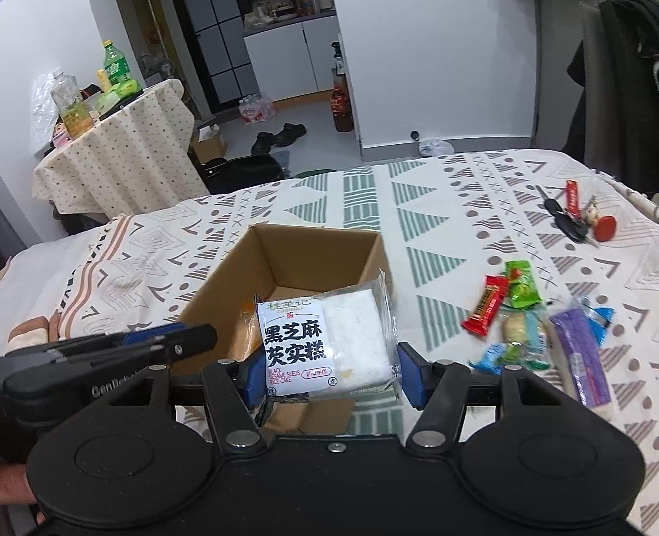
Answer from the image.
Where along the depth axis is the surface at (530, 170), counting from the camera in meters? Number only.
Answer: 0.472
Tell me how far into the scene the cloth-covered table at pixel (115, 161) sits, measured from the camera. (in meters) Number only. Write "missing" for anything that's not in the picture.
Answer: 0.704
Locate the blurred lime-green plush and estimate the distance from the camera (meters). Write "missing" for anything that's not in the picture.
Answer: missing
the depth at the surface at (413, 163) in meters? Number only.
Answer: 0.560
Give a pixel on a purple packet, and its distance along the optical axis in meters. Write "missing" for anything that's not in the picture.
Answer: (580, 356), 0.220 meters
